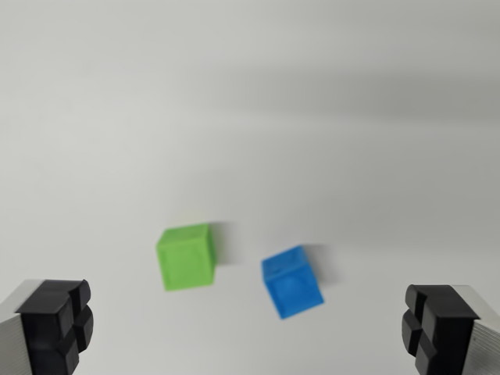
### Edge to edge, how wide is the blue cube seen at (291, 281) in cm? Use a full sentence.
The real-world width of the blue cube seen at (291, 281) is close to 5.3cm.

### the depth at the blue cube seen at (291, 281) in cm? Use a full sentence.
In this image, the depth of the blue cube seen at (291, 281) is roughly 44.0cm.

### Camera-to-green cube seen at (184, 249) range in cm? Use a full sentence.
From the viewpoint of this photo, the green cube seen at (184, 249) is 42.2cm away.

